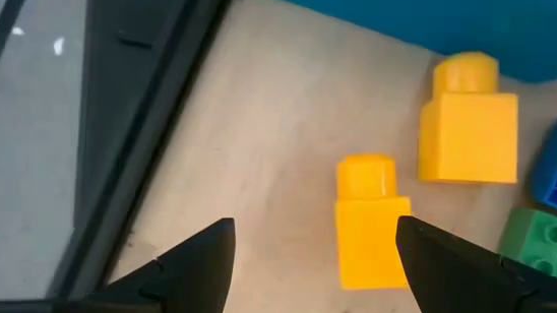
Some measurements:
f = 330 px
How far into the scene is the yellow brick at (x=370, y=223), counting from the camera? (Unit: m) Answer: 0.134 metres
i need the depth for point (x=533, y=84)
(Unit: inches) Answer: 6.3 inches
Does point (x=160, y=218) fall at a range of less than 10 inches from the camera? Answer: yes
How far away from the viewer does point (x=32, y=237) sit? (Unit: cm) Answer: 19.2 centimetres
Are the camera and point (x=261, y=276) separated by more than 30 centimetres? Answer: no
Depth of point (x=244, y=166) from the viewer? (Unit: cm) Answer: 17.5 centimetres
